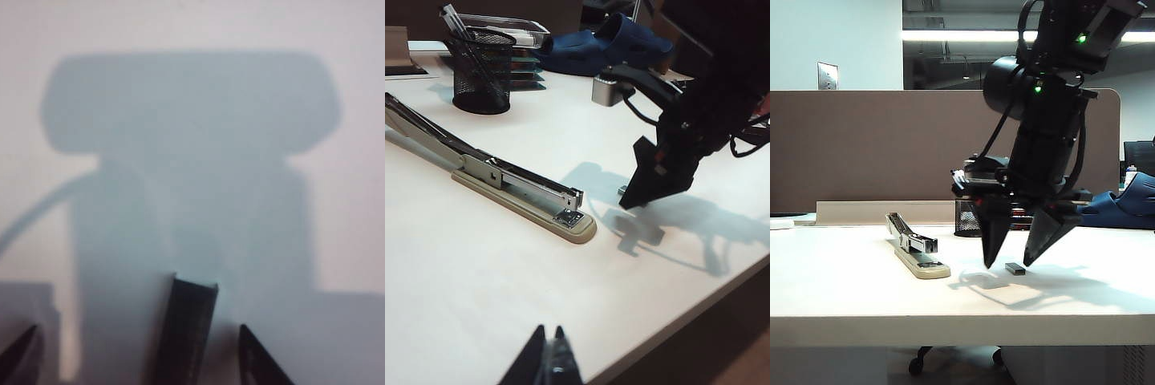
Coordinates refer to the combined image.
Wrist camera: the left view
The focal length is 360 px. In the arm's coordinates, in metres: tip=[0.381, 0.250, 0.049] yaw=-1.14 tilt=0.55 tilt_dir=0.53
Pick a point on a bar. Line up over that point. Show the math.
Bar: pixel (184, 330)
Spot straight below the gripper: (147, 317)
Error right in the image ≈ 0.010 m
Error up in the image ≈ -0.001 m
Image right, in the arm's axes = (cos(yaw), sin(yaw)) = (cos(-1.14), sin(-1.14)) = (0.418, -0.909)
Image up, in the arm's axes = (-sin(yaw), cos(yaw)) = (0.909, 0.418)
Move = error right × image right + error up × image up = 0.010 × (0.418, -0.909) + (-0.001) × (0.909, 0.418) = (0.003, -0.010) m
Goal = tip + move = (0.381, 0.250) + (0.003, -0.010) = (0.384, 0.240) m
Distance to move = √(0.003² + (-0.010)²) = 0.010 m
Lined up before moving (within 0.02 m)? 0.010 < 0.02, so yes
